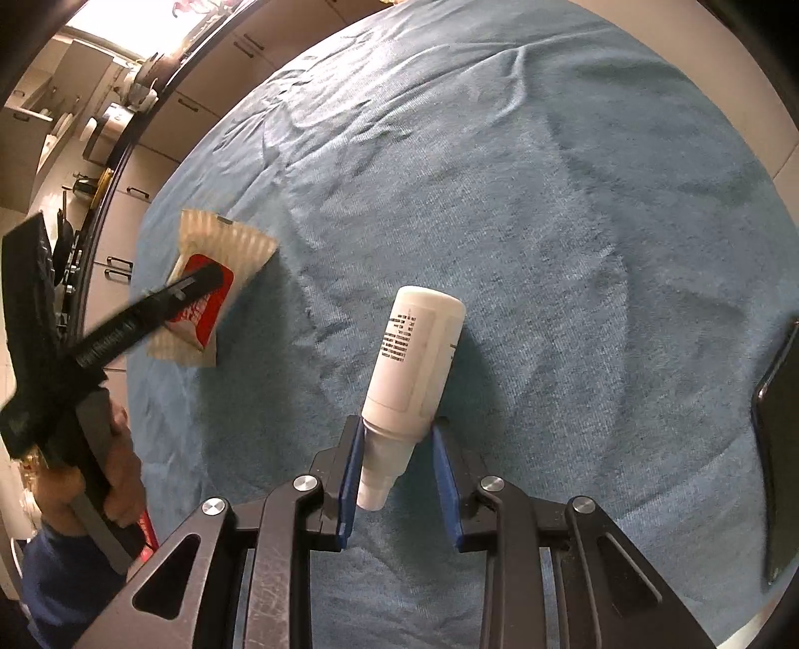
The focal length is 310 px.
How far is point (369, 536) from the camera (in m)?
0.142
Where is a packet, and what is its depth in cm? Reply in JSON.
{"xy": [239, 248], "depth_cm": 18.6}
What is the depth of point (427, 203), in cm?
15.0
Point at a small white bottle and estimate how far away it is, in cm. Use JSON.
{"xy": [425, 321], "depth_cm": 11.0}
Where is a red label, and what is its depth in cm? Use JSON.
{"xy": [203, 314], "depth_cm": 18.5}
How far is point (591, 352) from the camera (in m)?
0.110
